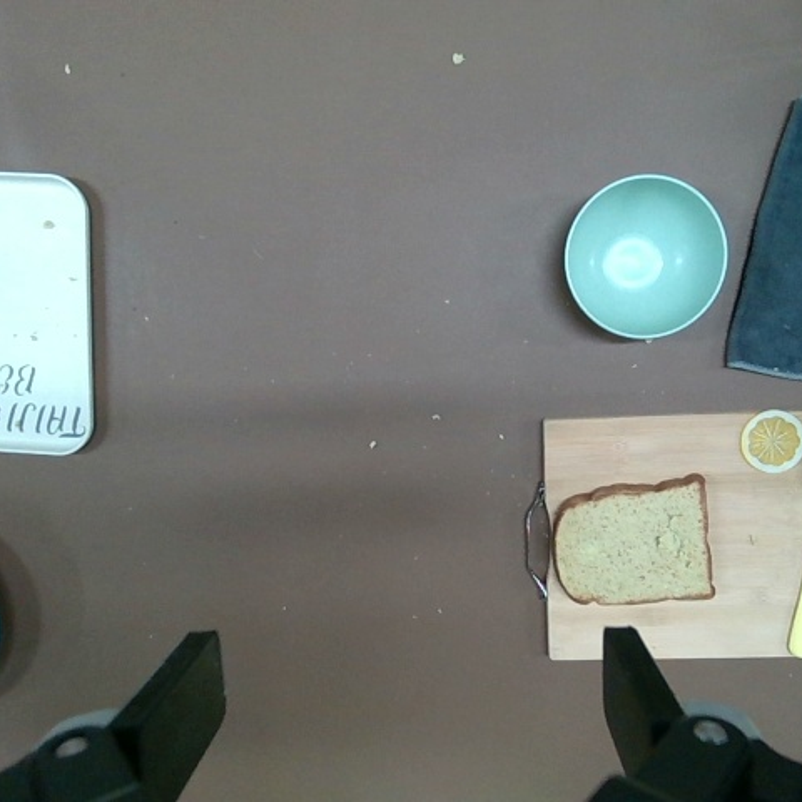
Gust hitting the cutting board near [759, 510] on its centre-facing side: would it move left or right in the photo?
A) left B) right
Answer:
B
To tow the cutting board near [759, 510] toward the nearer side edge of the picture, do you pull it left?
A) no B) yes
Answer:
A
